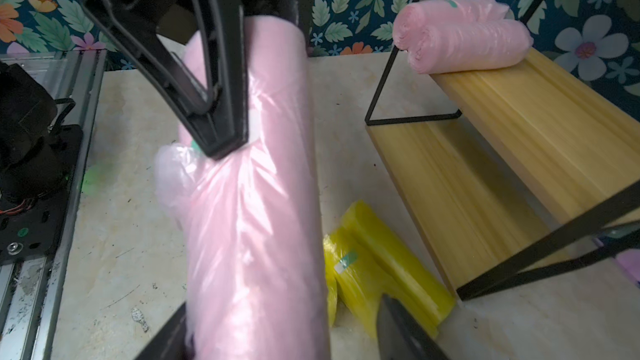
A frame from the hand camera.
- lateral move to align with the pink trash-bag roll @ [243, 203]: 12 millimetres left
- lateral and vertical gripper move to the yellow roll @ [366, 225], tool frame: 98 millimetres right and 135 millimetres down
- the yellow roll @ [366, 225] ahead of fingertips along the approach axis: 205 millimetres
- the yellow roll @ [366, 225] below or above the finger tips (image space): above
